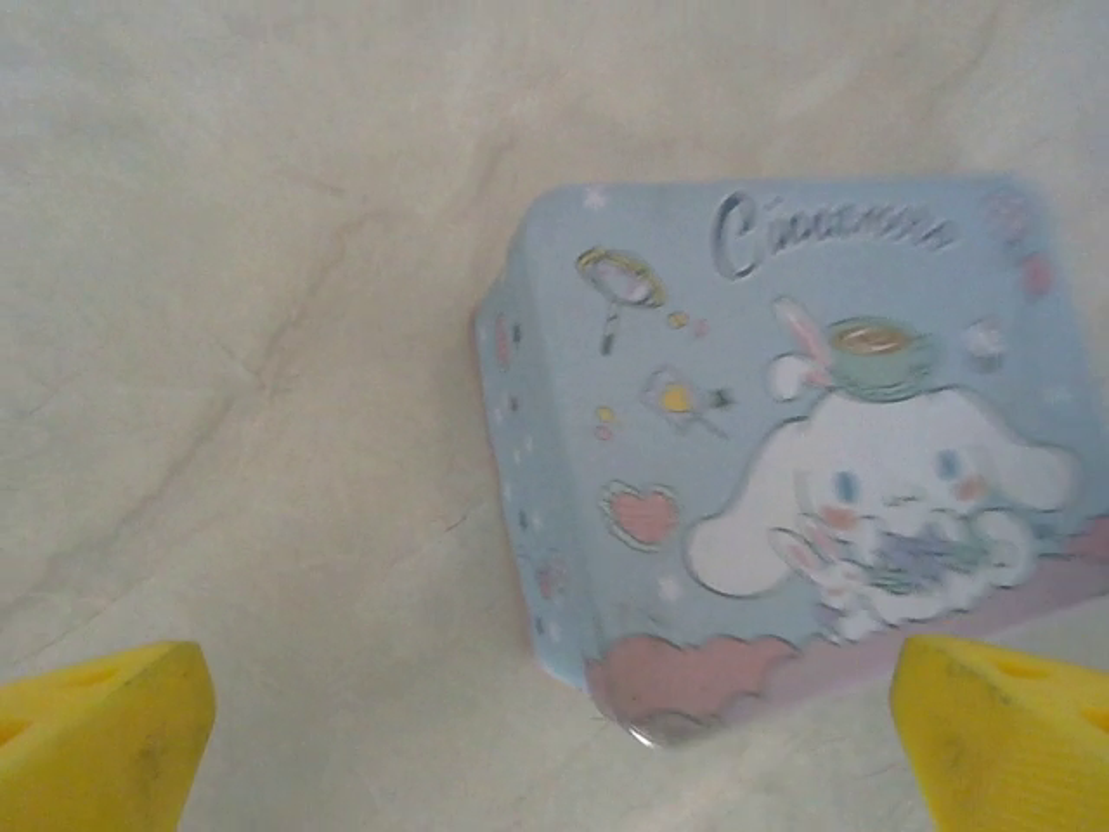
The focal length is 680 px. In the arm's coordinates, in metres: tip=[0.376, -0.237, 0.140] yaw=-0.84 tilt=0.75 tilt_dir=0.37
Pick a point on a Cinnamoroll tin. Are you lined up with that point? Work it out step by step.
Cinnamoroll tin: at (815, 434)
Where the gripper would land, going straight down: (421, 626)
Gap right in the picture ≈ 0.084 m
Gap up in the picture ≈ 0.048 m
Picture right, in the arm's axes = (cos(yaw), sin(yaw)) = (cos(-0.84), sin(-0.84)) = (0.667, -0.745)
Picture up, in the arm's axes = (-sin(yaw), cos(yaw)) = (0.745, 0.667)
Move = gap right × picture right + gap up × picture up = 0.084 × (0.667, -0.745) + 0.048 × (0.745, 0.667) = (0.092, -0.031) m
New position = tip + move = (0.376, -0.237) + (0.092, -0.031) = (0.468, -0.268) m
Distance to move = √(0.092² + (-0.031)²) = 0.097 m
Lined up (within 0.02 m)? 0.097 ≥ 0.02, so no
